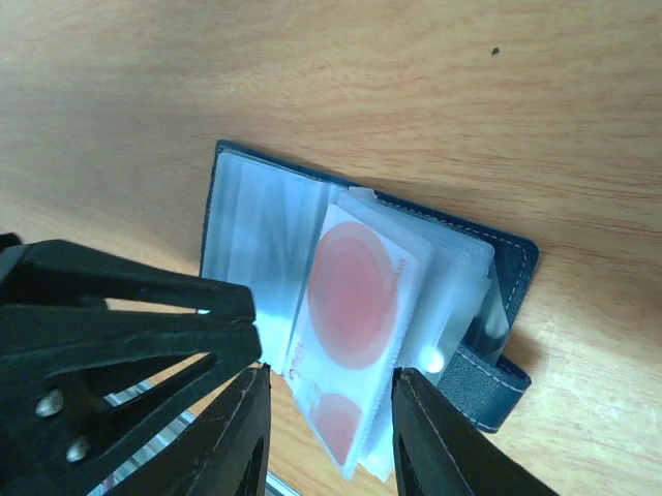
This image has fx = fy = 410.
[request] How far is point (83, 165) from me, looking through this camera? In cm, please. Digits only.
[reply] 31.5
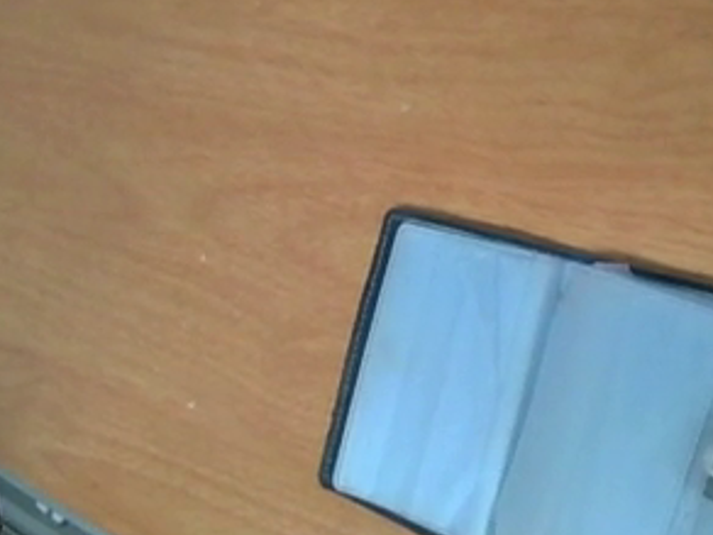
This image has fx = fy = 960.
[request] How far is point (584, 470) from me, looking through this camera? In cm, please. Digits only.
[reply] 27.8
